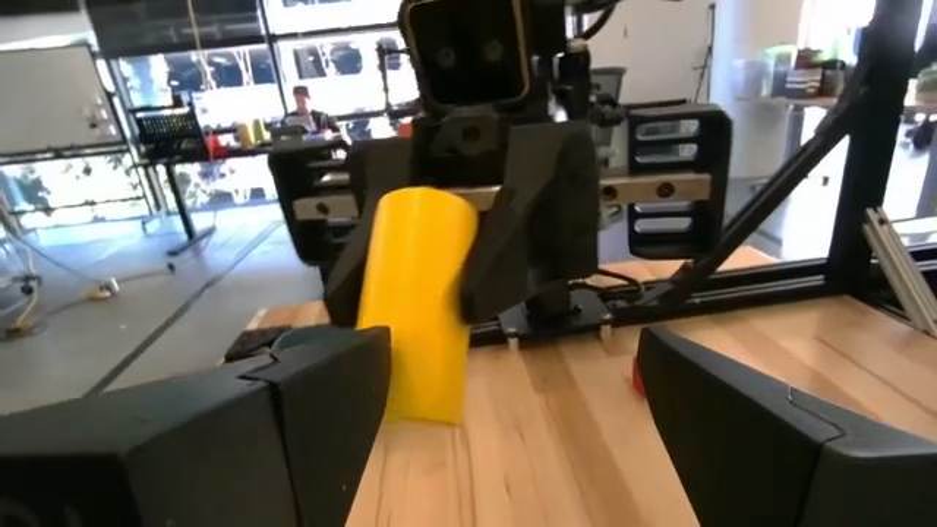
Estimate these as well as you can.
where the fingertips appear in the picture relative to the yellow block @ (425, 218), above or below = Below
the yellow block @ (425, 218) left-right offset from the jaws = Left: 0.022 meters
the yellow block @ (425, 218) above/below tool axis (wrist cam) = Up: 0.026 meters
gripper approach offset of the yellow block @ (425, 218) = 0.022 meters
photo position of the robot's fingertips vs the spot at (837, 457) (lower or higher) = Higher
